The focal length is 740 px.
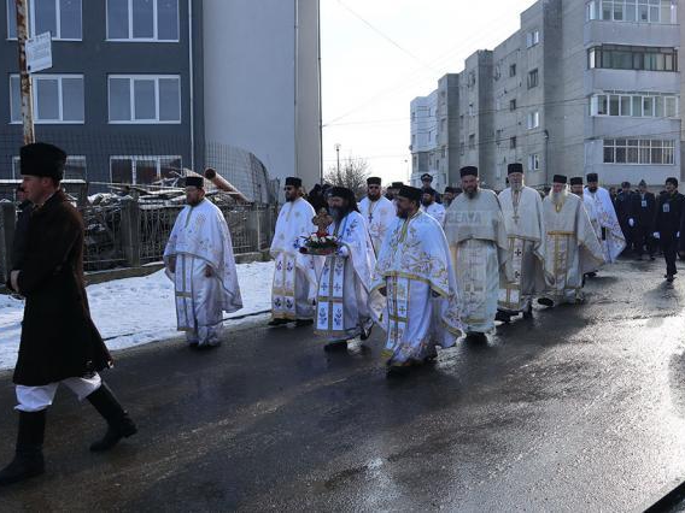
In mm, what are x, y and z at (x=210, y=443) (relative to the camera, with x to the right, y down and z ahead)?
(-949, 1348, 5337)

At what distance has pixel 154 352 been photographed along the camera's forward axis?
8835 millimetres

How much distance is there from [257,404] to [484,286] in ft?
12.3

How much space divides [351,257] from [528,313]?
3.34m

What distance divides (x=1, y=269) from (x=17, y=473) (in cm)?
831

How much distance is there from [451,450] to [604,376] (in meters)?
2.60

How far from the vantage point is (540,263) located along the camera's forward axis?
11079mm

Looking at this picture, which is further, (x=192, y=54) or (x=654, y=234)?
(x=192, y=54)

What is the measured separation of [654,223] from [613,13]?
34.2 m

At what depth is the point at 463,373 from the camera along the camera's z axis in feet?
23.9

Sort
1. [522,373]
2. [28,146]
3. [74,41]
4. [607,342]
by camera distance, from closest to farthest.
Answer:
[28,146]
[522,373]
[607,342]
[74,41]

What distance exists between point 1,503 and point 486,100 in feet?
226

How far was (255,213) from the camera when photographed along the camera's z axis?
18.4 m

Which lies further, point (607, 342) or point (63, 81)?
point (63, 81)

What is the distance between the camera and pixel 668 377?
684 cm

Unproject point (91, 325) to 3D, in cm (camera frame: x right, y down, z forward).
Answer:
(-169, 47, 499)

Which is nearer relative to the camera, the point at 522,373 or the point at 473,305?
the point at 522,373

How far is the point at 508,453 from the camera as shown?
4962 mm

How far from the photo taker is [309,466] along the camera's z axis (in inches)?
190

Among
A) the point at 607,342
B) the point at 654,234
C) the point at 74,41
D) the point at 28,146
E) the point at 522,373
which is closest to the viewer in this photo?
the point at 28,146

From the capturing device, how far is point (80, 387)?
5.03 m

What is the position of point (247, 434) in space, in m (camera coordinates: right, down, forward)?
(-0.71, 1.33, 5.53)

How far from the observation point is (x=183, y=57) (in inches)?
1112
